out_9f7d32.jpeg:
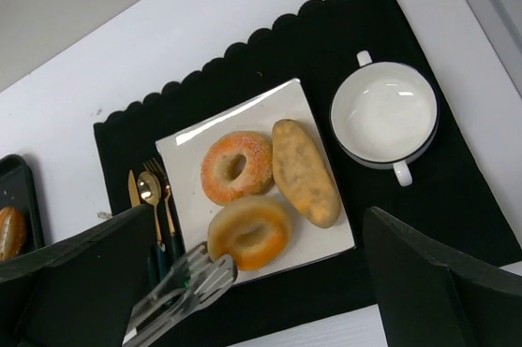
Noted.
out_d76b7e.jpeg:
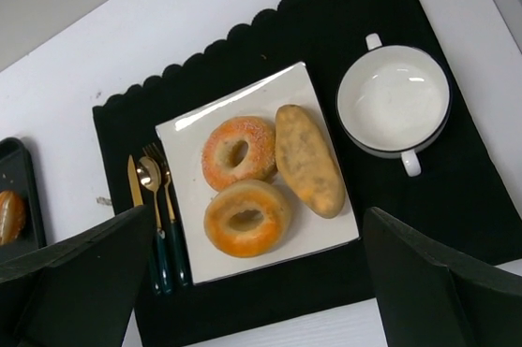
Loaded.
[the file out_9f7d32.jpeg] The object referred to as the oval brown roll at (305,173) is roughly 128 millimetres long.
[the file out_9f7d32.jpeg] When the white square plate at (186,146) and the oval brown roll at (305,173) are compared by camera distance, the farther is the white square plate.
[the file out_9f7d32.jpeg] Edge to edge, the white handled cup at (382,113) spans 107 millimetres.
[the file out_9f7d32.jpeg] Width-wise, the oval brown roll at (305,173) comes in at 58 millimetres.
